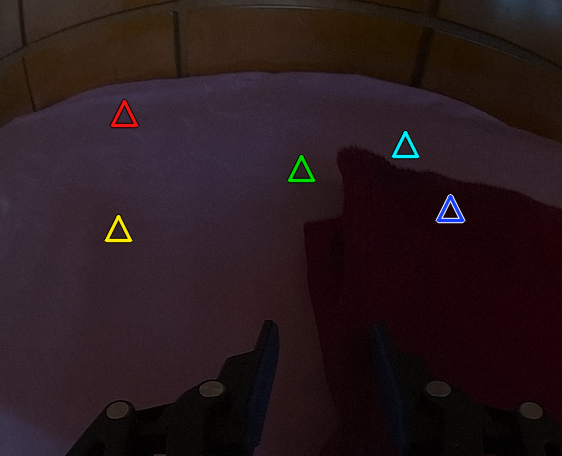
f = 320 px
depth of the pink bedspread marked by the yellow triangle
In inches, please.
8.5

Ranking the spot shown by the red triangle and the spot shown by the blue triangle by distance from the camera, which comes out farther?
spot shown by the red triangle

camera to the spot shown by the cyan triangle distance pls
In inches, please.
12.2

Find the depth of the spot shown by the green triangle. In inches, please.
10.6

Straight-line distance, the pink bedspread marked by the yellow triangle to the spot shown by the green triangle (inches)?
6.2

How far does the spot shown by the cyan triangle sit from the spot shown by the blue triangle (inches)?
5.1

